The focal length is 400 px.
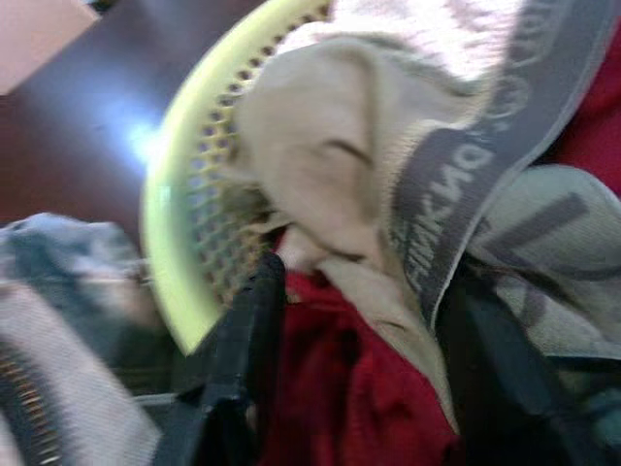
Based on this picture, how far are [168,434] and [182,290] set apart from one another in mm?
93

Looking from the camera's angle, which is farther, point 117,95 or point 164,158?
point 117,95

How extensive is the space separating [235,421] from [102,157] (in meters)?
0.333

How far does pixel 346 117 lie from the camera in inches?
4.44

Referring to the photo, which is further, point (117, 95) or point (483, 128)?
point (117, 95)

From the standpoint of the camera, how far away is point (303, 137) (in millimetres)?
118

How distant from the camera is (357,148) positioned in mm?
110

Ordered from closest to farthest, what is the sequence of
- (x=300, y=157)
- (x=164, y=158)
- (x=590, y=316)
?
1. (x=590, y=316)
2. (x=300, y=157)
3. (x=164, y=158)

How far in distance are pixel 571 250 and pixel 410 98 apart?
2.23 inches

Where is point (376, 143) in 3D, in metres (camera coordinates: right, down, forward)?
(0.017, -0.023, 0.104)

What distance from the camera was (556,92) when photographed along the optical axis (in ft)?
0.310

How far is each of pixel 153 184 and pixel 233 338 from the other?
125mm

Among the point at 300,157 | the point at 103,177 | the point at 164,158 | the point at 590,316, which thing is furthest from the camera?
the point at 103,177

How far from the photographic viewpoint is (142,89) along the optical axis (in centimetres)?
38.0

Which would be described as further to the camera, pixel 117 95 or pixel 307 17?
pixel 117 95

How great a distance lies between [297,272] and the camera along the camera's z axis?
134 mm

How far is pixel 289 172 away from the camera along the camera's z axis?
0.122 meters

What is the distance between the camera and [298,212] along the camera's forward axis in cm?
12.3

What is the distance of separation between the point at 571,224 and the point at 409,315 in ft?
0.130

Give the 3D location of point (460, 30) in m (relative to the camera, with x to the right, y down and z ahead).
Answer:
(0.046, -0.062, 0.122)

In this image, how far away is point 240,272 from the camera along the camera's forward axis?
16.9 cm

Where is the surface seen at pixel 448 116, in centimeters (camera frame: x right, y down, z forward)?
(3.5, -3.0, 10.2)
